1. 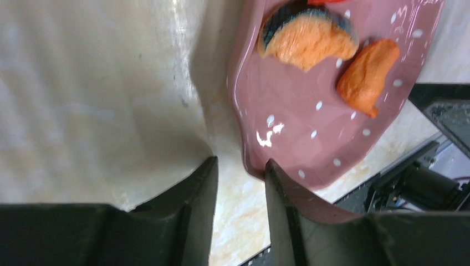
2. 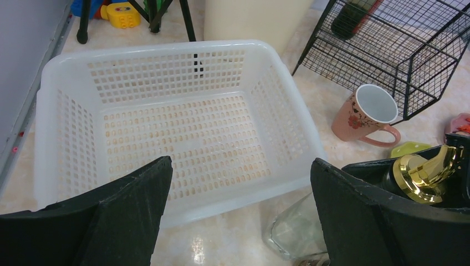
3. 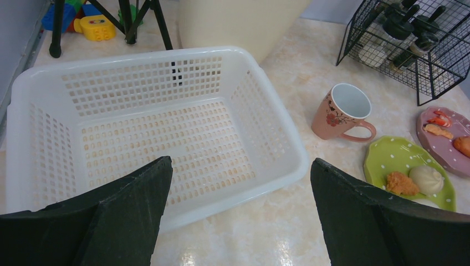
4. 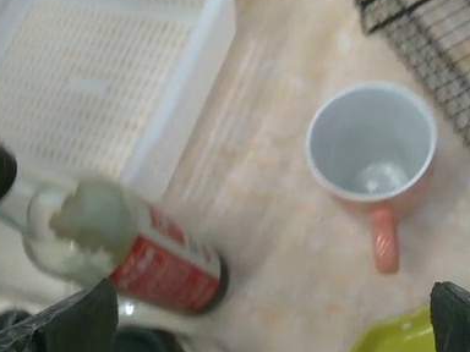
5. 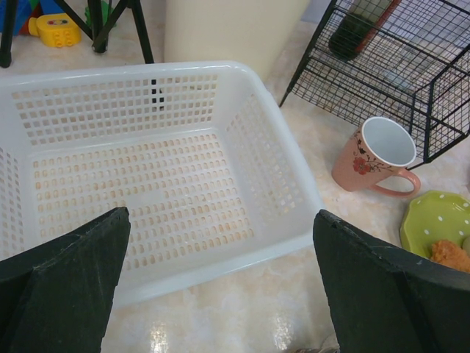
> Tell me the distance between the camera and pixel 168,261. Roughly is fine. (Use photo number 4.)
13 inches
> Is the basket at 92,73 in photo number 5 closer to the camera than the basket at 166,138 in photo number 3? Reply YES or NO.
YES
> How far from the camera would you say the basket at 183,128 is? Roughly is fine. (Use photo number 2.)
17 inches
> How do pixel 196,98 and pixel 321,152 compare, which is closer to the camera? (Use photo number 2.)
Pixel 321,152
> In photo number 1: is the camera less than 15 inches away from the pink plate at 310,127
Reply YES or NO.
YES
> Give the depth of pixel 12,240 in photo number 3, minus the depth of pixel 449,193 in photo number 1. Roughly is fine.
-11 inches
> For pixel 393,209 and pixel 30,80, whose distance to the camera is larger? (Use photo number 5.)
Pixel 393,209
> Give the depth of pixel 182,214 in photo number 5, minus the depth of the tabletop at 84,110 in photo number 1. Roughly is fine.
12 inches
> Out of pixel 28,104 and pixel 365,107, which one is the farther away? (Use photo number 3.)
Pixel 365,107
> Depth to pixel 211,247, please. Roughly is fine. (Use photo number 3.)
14 inches
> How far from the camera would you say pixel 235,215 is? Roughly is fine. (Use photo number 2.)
15 inches
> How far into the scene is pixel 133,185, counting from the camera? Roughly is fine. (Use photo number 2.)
4 inches
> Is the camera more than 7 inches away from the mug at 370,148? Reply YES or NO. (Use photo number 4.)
YES
